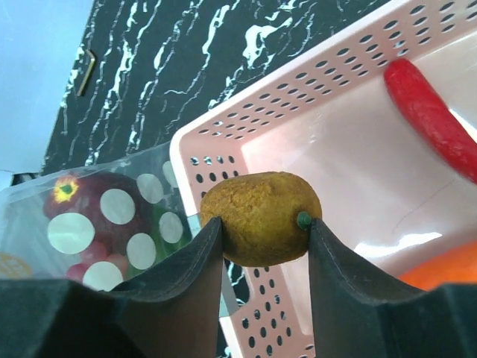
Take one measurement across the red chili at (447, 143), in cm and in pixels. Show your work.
Actual size: about 2.1 cm
Endpoints: (437, 153), (463, 128)
Size in the image = sqrt((463 - 437)^2 + (153 - 128)^2) = 36 px
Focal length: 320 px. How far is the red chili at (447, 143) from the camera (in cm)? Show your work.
Distance from the camera = focal length * actual size / size in the image = 320 * 2.1 / 36 = 18.7 cm
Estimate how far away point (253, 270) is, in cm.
27.2
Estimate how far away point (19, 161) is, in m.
0.525
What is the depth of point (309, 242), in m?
0.129
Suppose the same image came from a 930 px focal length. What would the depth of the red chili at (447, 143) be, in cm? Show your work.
Distance from the camera = focal length * actual size / size in the image = 930 * 2.1 / 36 = 54.2 cm
